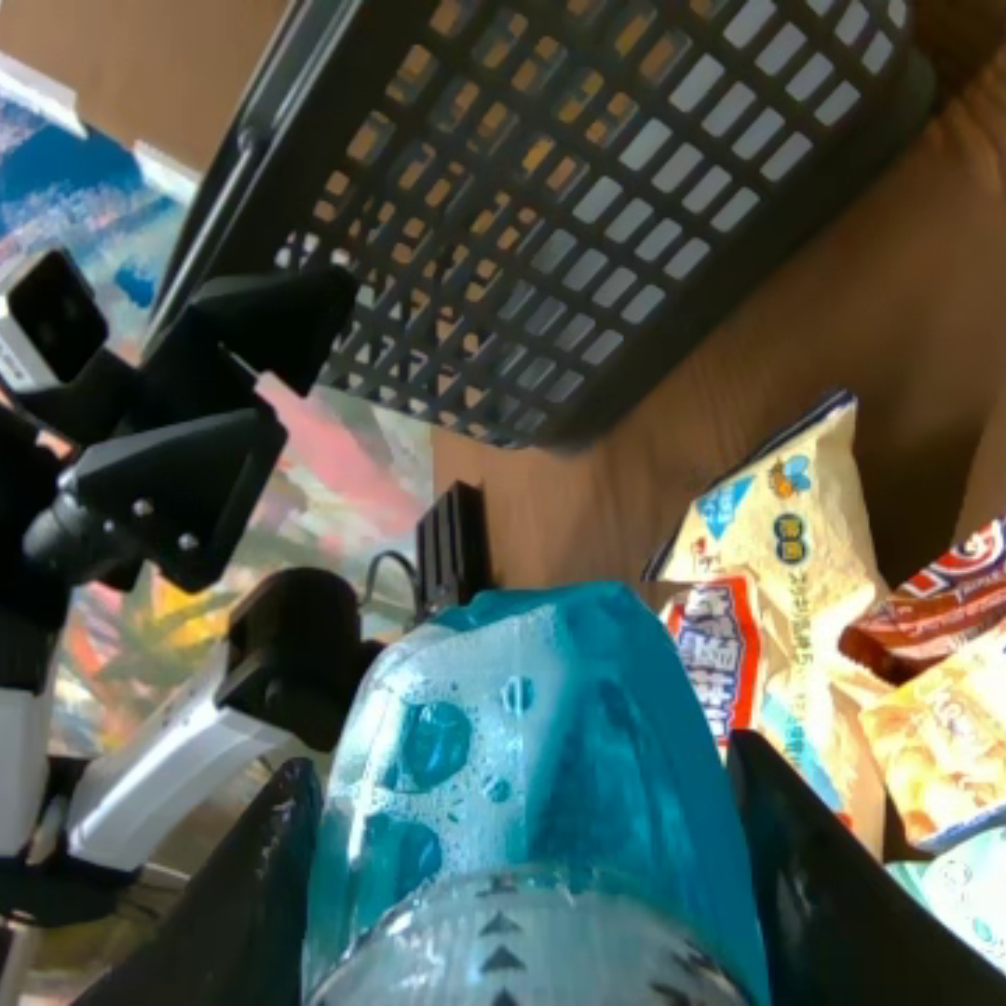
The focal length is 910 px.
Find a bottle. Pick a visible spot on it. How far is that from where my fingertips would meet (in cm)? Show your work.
Where the fingertips would meet: at (495, 831), depth: about 9.5 cm
Bottle: at (526, 878), depth: about 6.8 cm
Forward = object depth - fingertip depth = 6.8 - 9.5 = -2.7 cm
Right of the fingertips: about 0.2 cm
Down from the fingertips: about -0.6 cm
Straight-line distance = sqrt(forward^2 + right^2 + down^2) = sqrt((-2.7)^2 + 0.2^2 + (-0.6)^2) = 2.8 cm
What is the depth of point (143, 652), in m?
1.44
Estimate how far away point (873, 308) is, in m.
0.43
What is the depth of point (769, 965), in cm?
6.7
